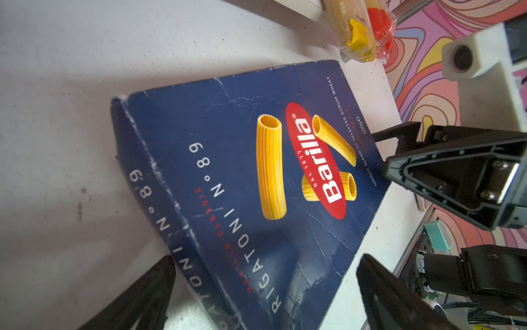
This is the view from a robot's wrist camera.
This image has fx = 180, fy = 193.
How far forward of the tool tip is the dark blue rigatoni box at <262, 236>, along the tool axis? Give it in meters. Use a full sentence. The approach depth from the fingertips to the dark blue rigatoni box at <262, 236> is about 0.010 m.
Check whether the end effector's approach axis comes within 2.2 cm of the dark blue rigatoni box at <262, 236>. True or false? True.
